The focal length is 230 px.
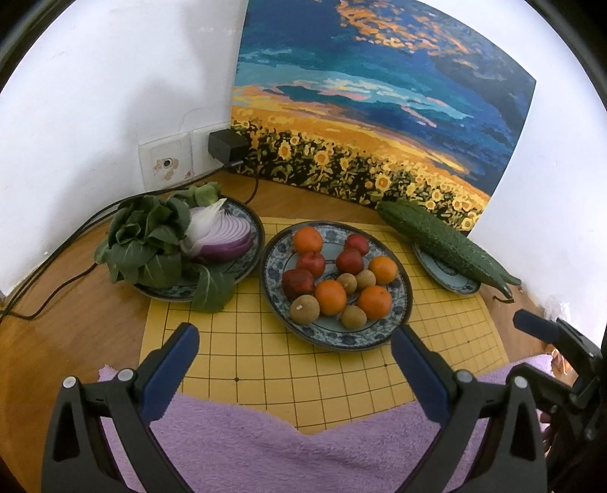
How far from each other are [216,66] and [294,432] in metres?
0.461

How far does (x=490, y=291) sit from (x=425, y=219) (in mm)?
200

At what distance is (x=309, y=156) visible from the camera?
0.358m

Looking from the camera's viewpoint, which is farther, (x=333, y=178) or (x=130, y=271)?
(x=333, y=178)

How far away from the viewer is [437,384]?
0.061 meters

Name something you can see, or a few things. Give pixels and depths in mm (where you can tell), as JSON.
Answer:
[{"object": "purple towel", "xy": [266, 448], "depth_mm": 127}, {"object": "counter", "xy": [68, 341]}, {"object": "sunflower painting", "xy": [379, 114], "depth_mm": 282}, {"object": "yellow grid mat", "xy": [266, 360], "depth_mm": 190}, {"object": "black cable", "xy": [53, 258]}, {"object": "central blue-patterned plate", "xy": [277, 258], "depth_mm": 260}]

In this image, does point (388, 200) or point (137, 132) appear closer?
point (137, 132)

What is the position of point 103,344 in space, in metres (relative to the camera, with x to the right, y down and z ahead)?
(-0.191, 0.087, 0.163)

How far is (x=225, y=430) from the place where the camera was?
134 millimetres

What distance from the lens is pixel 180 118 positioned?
277mm

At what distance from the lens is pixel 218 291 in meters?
0.204

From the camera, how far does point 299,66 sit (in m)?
0.255

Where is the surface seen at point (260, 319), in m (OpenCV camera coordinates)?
(-0.032, 0.059, 0.218)

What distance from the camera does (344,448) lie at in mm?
130

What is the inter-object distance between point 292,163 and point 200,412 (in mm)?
371

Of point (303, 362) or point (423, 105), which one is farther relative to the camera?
point (423, 105)

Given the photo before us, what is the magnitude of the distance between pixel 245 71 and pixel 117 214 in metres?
0.288

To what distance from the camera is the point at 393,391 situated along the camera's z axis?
0.182 metres
